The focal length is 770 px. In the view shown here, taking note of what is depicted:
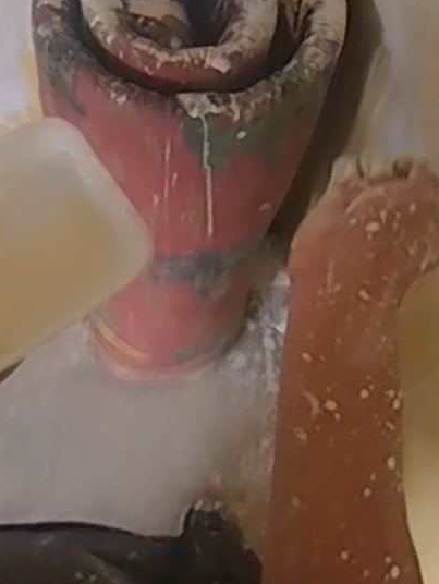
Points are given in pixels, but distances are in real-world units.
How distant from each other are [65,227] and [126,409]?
894mm

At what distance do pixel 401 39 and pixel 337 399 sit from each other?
0.498 m

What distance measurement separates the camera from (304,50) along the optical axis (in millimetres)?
708

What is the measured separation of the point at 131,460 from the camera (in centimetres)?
134.1

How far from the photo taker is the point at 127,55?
68.2 centimetres

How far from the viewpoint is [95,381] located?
139.4cm

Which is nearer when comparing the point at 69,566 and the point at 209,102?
the point at 69,566

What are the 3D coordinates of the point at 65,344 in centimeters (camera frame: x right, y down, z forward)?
(-27.9, 9.0, 142.6)

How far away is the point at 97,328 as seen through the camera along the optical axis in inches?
49.08

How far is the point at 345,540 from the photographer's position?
390 mm

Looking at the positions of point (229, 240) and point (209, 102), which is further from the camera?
point (229, 240)

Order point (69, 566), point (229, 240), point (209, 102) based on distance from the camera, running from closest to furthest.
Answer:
point (69, 566), point (209, 102), point (229, 240)

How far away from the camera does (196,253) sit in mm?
907

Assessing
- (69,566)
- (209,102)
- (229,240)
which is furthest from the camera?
(229,240)

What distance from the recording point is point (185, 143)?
0.710 metres

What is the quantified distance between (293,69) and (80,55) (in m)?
0.201

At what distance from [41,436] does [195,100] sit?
33.92 inches

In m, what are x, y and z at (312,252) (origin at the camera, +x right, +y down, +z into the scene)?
(0.049, -0.022, 0.414)

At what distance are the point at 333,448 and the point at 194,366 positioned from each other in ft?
3.257

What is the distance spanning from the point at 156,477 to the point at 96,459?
10.7 centimetres

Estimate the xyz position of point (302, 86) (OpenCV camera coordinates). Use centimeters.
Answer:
(7.7, -19.1, 69.6)

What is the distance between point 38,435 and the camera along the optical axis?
137.7 centimetres
